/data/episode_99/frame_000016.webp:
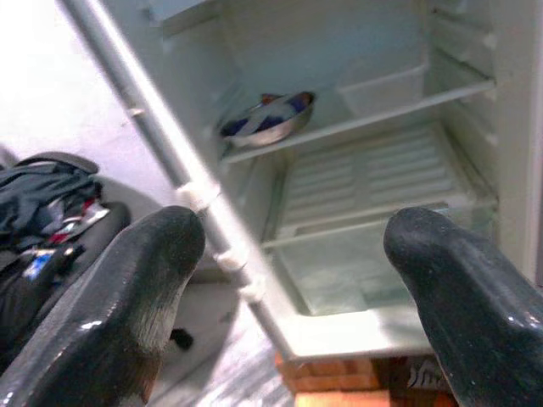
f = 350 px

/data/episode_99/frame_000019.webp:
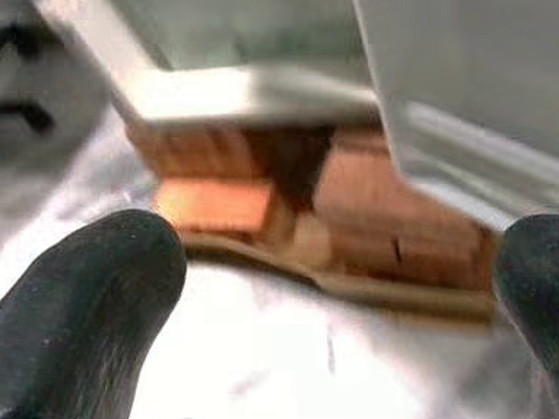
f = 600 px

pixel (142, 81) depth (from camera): 883 mm.
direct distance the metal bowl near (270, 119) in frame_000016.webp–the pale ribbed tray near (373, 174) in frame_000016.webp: 234 mm.
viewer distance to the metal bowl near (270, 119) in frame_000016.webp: 537 mm.
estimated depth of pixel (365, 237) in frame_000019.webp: 796 mm.
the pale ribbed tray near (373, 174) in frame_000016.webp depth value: 645 mm.
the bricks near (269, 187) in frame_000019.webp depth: 960 mm.
